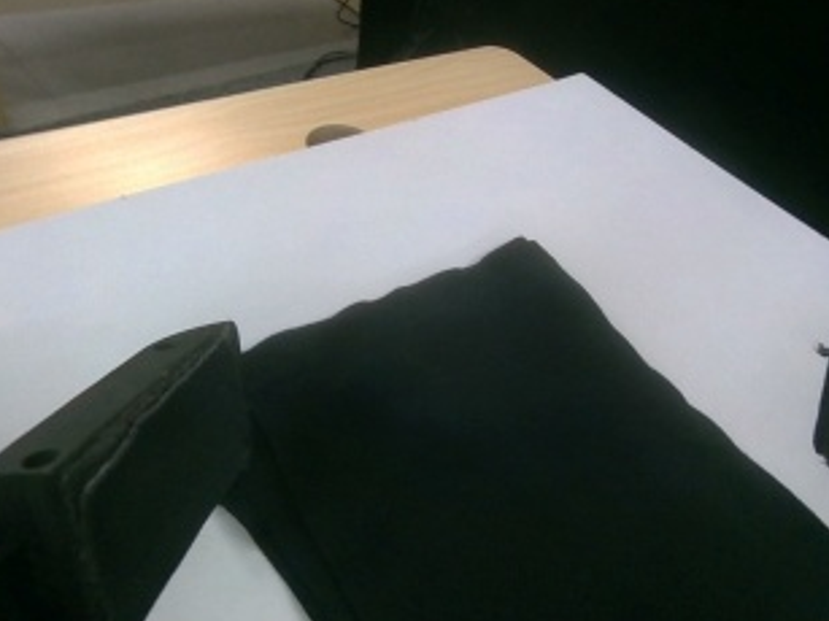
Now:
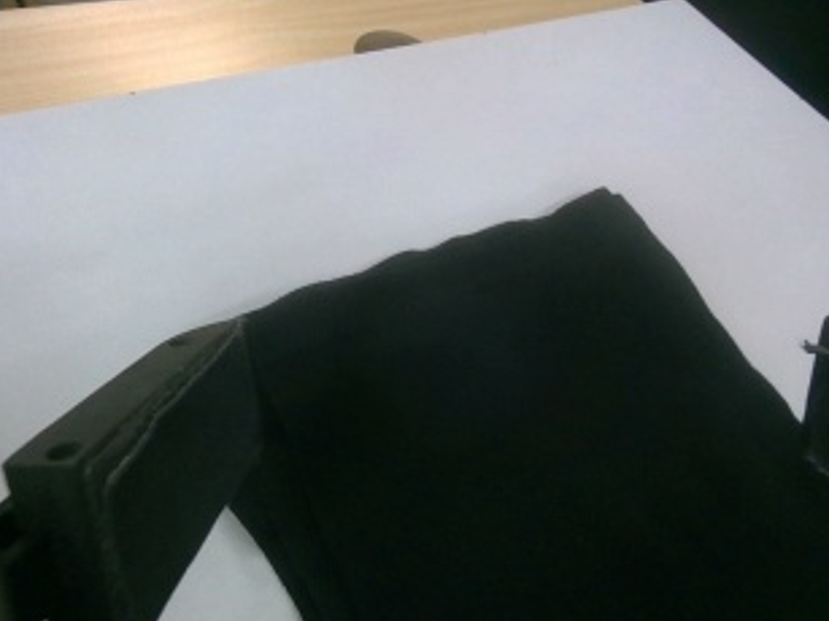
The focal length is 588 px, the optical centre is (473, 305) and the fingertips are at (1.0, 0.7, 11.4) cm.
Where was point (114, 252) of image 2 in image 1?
[116, 325]
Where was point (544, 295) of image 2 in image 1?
[475, 327]
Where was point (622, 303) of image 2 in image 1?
[542, 329]
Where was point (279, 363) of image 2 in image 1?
[261, 390]
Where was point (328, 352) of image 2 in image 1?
[300, 381]
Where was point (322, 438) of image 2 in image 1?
[302, 449]
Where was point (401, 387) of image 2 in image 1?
[363, 406]
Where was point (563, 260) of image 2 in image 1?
[489, 298]
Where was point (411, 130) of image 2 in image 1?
[358, 205]
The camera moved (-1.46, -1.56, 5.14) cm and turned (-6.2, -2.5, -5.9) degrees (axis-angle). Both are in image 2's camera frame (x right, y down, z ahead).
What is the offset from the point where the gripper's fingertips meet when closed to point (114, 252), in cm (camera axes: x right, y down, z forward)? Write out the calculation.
Match in image 1: (116, 325)
Lens distortion: small
Without the rotation = (116, 325) rotated by (6.2, 2.5, 5.9) degrees = (151, 227)
Disparity in x = 151 - 114 = 37 px
Pixels from centre = 151 - 473 = -322 px
Depth = (focal length * move right - pixels from centre * move ahead) / disparity = (588 * (-1.46) - (-322) * 5.14) / 37 = (-858.48 - (-1655.08)) / 37 = 796.6 / 37 = 21.5 cm
Right of the camera = (x - centre x) * depth / focal length = (114 - 473) * 21.5 / 588 = -13.1 cm
Down from the camera = (y - centre y) * depth / focal length = (252 - 305) * 21.5 / 588 = -1.9 cm
Offset = (right, down, depth) - fingertips = (-13.1, -1.9, 21.5) - (1.0, 0.7, 11.4) = (-14.1, -2.6, 10.1) cm
Would the fingertips close on that exact spot? no
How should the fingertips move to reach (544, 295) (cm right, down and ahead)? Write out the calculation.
Match in image 1: (475, 327)
Lens distortion: small
Without the rotation = (475, 327) rotated by (6.2, 2.5, 5.9) degrees = (502, 265)
Disparity in x = 502 - 544 = -42 px
Pixels from centre = 502 - 473 = 29 px
Depth = (focal length * move right - pixels from centre * move ahead) / disparity = (588 * (-1.46) - 29 * 5.14) / (-42) = (-858.48 - 149.06) / (-42) = -1007.54 / (-42) = 24.0 cm
Right of the camera = (x - centre x) * depth / focal length = (544 - 473) * 24.0 / 588 = 2.9 cm
Down from the camera = (y - centre y) * depth / focal length = (295 - 305) * 24.0 / 588 = -0.4 cm
Offset = (right, down, depth) - fingertips = (2.9, -0.4, 24.0) - (1.0, 0.7, 11.4) = (1.9, -1.1, 12.6) cm
Would the fingertips close on that exact spot? no
